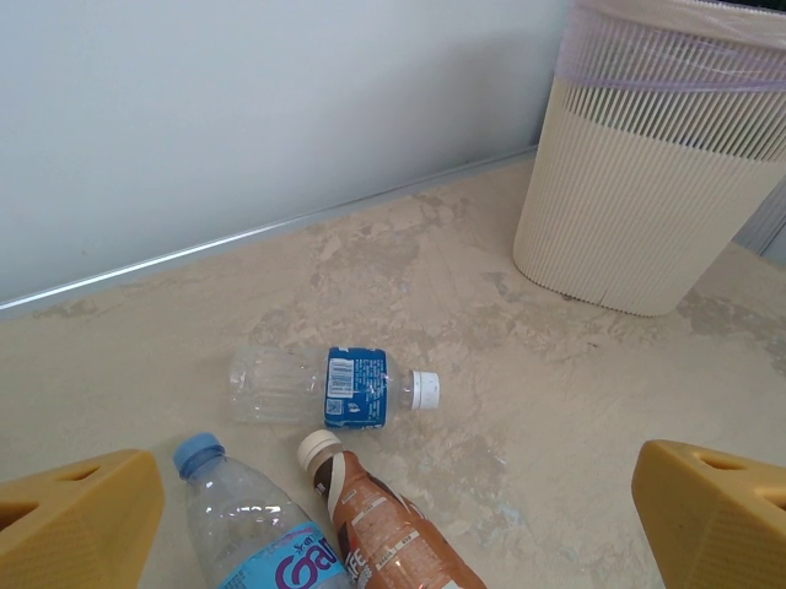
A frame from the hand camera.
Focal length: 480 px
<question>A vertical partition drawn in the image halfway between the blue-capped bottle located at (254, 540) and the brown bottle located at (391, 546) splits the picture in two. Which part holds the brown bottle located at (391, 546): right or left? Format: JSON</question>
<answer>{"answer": "right"}</answer>
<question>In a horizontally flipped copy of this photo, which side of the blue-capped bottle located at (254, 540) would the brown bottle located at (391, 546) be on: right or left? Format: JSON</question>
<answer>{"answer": "left"}</answer>
